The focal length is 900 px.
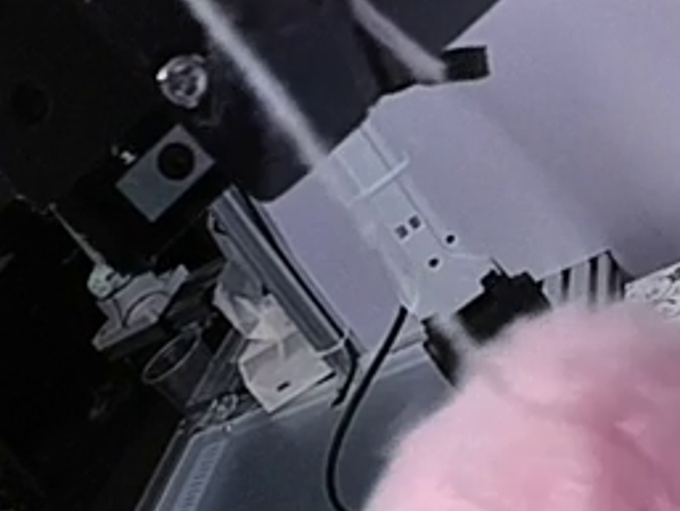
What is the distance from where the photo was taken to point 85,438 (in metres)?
3.671

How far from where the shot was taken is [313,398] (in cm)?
95.0

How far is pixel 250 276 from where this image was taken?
0.942 metres

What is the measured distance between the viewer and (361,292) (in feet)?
3.013

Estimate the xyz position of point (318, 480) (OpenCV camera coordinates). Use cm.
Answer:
(-2.3, 20.4, 81.2)

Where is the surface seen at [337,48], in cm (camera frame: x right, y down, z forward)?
(0.0, -1.6, 7.1)

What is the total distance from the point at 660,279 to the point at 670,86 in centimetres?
16.7

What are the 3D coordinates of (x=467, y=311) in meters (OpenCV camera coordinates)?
(0.083, 0.037, 0.590)

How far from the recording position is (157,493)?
1.005 meters

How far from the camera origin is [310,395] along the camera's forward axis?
956 millimetres

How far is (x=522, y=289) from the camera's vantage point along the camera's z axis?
0.596 metres

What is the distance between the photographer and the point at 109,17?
110mm

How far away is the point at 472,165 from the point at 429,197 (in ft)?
0.176

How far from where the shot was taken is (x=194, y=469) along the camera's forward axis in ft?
3.251

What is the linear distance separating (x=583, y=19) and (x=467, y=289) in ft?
0.915

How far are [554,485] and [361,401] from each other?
805 millimetres

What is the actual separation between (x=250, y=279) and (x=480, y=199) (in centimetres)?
26.5
